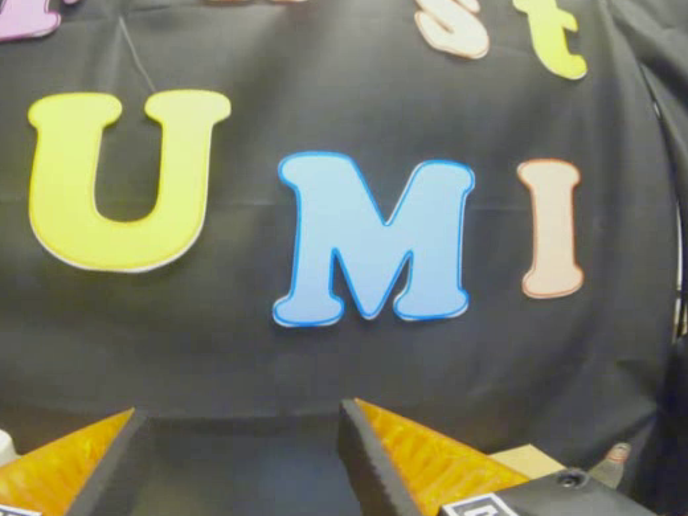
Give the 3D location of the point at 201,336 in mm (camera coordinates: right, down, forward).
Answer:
(-215, 143, 621)

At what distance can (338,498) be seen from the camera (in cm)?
41.0

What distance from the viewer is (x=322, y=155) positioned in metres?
0.672

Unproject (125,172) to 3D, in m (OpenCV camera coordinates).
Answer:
(-0.347, -0.155, 0.598)

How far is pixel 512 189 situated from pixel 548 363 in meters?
0.426

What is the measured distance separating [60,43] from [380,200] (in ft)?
2.231

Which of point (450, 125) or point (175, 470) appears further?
point (450, 125)

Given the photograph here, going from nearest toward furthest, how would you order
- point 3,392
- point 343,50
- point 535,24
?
point 3,392, point 343,50, point 535,24

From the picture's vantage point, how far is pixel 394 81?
28.46 inches

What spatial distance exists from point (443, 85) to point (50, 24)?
792mm

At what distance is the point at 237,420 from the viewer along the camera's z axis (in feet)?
2.100

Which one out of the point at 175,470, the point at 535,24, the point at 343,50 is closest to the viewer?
the point at 175,470

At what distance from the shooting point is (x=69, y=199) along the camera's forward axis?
1.813ft

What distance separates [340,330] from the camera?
0.682 m

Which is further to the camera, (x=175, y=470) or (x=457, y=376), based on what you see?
(x=457, y=376)

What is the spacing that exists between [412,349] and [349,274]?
194 mm

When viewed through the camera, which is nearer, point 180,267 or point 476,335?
point 180,267

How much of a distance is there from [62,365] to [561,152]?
1.091 metres

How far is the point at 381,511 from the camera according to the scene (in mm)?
97

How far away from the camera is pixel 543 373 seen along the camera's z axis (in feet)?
2.733

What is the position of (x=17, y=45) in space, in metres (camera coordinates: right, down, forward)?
(-0.586, -0.458, 0.519)

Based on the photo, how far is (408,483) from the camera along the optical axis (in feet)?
0.336

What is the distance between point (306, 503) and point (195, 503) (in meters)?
0.119
